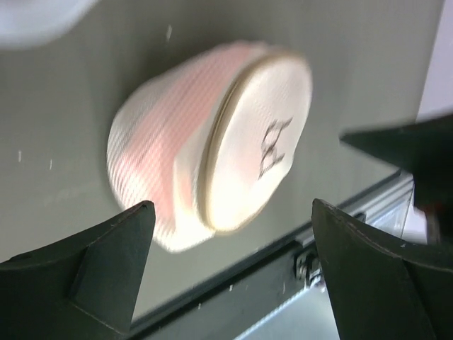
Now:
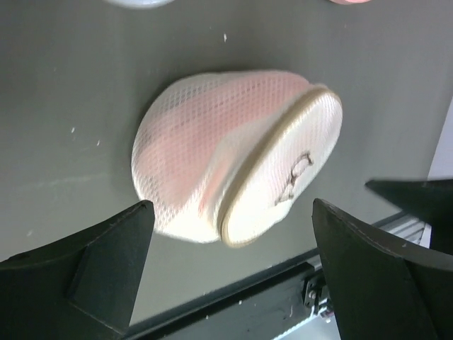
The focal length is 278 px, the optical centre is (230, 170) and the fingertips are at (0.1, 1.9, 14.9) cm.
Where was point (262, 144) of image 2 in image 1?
[211, 135]
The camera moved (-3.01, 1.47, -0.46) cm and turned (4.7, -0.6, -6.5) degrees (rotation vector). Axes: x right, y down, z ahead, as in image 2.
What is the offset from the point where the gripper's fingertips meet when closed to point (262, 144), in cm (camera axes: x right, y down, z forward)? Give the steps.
Match in image 1: (211, 135)
Lens distortion: small
Without the rotation = (211, 135) rotated by (-4.7, 0.6, 6.5) degrees = (217, 156)
Shift in x = 217 - 262 = -45 px
Pixels from centre = 217 - 230 = -13 px
Depth = (focal length * move right - pixels from centre * move ahead) / shift = (278 * (-3.01) - (-13) * (-0.46)) / (-45) = (-836.78 - 5.98) / (-45) = -842.76 / (-45) = 18.7 cm
Right of the camera = (x - centre x) * depth / focal length = (262 - 230) * 18.7 / 278 = 2.2 cm
Down from the camera = (y - centre y) * depth / focal length = (144 - 170) * 18.7 / 278 = -1.7 cm
From the fingertips = (right, down, depth) - fingertips = (2.2, -1.7, 18.7) - (0.1, 1.9, 14.9) = (2.1, -3.6, 3.8) cm
Between the fingers? no
